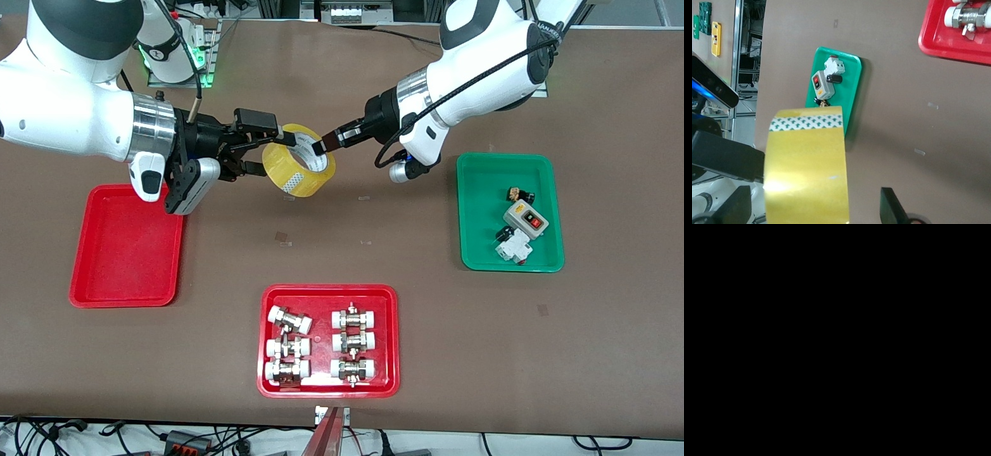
How far does the tape @ (808, 185) lie from the point of view of this shot in centimeters?
11.2 cm
Measure how far the spot at pixel (739, 188) and the tape @ (808, 185) are from each other. Give it in centimeters.
5.7 cm
Say which is more distant from the camera: the spot at pixel (717, 5) or the spot at pixel (762, 143).
The spot at pixel (717, 5)
Compared with the spot at pixel (886, 195), is the spot at pixel (802, 28) closer to the camera? Return a boolean.
False
Pick the farther one: the spot at pixel (874, 182) or the spot at pixel (739, 188).
The spot at pixel (874, 182)
Depth estimate for the spot at pixel (780, 97), please. Give it in centimeters.
119.4 cm
how far is it the spot at pixel (762, 143) to the spot at pixel (802, 28)
Give it in centimeters.
79.5 cm
